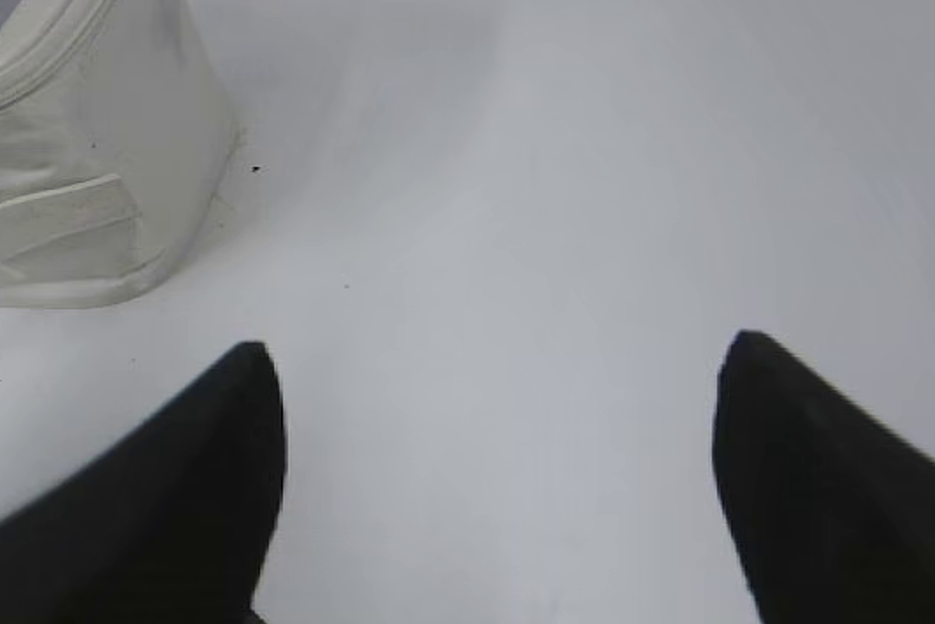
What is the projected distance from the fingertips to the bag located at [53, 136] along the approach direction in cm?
Roughly 21.1 centimetres.
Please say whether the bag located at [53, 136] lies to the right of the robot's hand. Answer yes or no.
No
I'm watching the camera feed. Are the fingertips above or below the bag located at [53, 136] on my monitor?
Below.
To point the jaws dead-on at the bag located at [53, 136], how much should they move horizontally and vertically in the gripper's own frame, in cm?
16.2 centimetres left, 2.9 centimetres down.
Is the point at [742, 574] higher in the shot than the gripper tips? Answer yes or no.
No.
